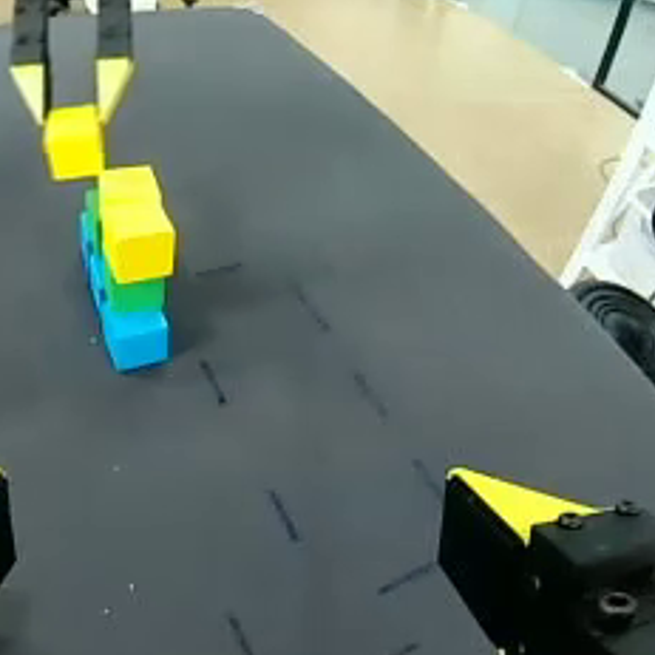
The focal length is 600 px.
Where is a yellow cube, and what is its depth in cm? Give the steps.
Position in the image: (137, 231)
Edges: (135, 204), (143, 280)
Apparent size = √((143 − 135)² + (280 − 204)²) = 76 px
Actual size ≈ 3.9 cm
Distance from the camera = focal length × actual size / apparent size = 600 × 3.9 / 76 = 30.8 cm
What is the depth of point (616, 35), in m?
2.943
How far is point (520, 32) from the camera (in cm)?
366.1
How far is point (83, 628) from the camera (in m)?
0.224
